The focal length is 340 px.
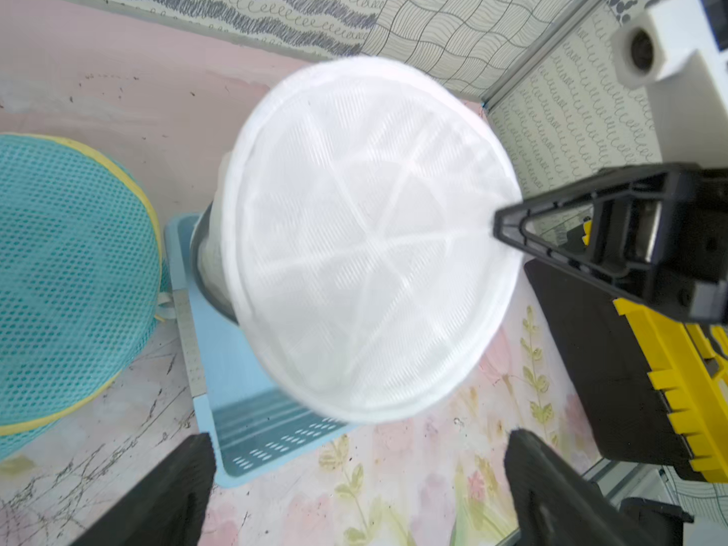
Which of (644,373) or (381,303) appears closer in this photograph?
(381,303)

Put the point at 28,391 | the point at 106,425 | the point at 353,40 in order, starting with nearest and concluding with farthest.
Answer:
the point at 28,391
the point at 106,425
the point at 353,40

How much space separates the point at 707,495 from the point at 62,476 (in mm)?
903

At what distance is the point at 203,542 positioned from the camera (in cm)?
29.6

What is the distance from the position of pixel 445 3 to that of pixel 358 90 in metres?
0.585

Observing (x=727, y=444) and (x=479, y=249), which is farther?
(x=727, y=444)

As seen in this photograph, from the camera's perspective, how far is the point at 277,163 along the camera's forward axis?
0.135m

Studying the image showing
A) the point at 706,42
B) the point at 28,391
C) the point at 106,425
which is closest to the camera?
the point at 706,42

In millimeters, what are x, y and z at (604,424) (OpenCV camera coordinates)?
(391, 230, 563)

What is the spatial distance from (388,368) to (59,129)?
0.417 meters

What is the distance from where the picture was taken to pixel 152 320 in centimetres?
27.1

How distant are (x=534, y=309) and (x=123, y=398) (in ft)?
2.014

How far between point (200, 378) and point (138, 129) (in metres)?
0.296

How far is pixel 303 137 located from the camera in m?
0.139

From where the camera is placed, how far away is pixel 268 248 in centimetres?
13.8

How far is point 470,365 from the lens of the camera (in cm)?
19.0

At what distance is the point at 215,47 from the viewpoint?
1.558 feet

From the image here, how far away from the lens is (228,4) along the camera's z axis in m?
0.479

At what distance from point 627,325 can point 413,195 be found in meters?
0.503

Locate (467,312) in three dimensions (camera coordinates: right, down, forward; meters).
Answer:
(0.059, 0.021, 0.193)

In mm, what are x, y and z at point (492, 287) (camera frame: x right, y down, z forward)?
(75, 8, 200)

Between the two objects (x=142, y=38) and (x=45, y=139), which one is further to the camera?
(x=142, y=38)

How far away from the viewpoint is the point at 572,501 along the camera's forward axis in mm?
72
